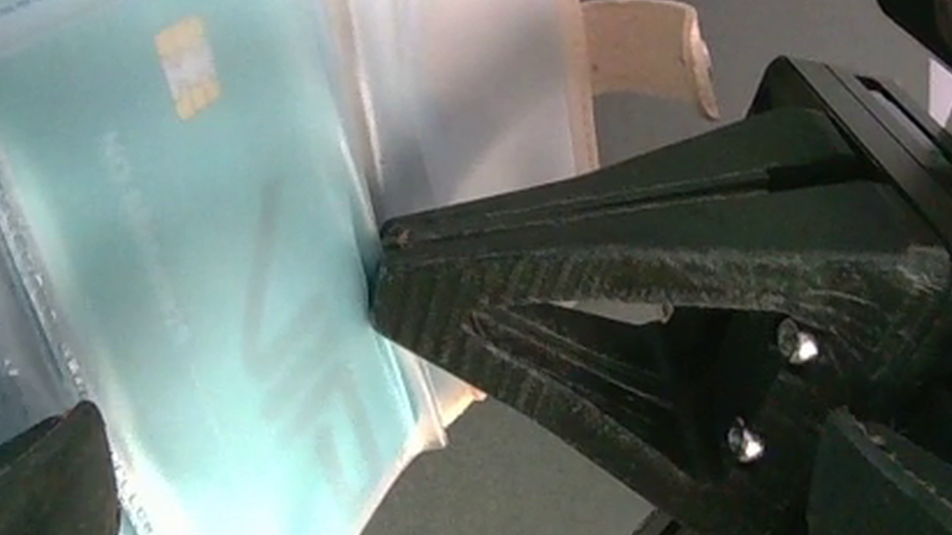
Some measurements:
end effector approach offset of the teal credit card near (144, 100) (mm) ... 27
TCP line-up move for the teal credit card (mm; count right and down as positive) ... -38, -30
